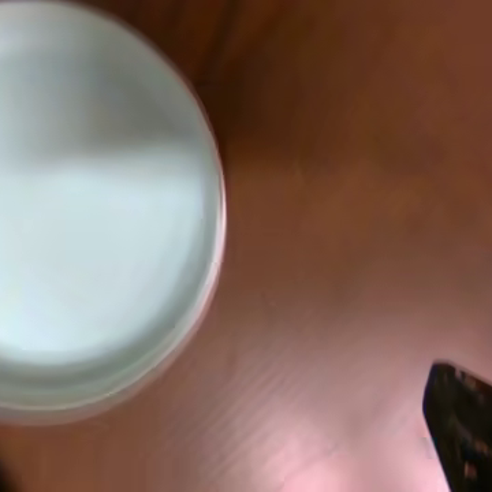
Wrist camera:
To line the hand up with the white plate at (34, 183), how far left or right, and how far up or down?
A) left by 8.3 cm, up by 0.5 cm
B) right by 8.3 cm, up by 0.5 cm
A
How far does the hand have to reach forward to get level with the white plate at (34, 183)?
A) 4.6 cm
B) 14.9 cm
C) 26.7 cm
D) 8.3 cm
B
